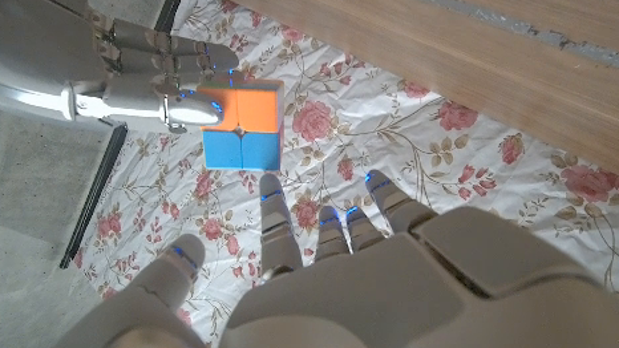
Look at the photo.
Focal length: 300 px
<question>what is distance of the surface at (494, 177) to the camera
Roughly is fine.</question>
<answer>47 cm or so.</answer>
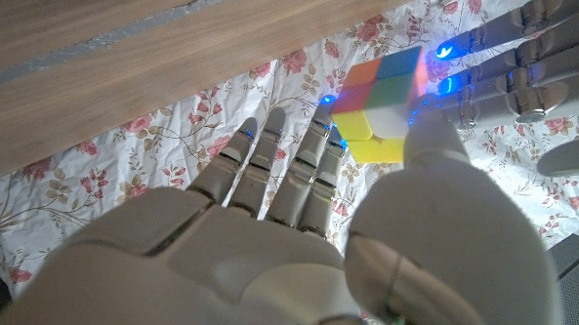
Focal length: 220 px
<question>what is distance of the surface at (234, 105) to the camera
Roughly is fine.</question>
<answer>51 cm or so.</answer>
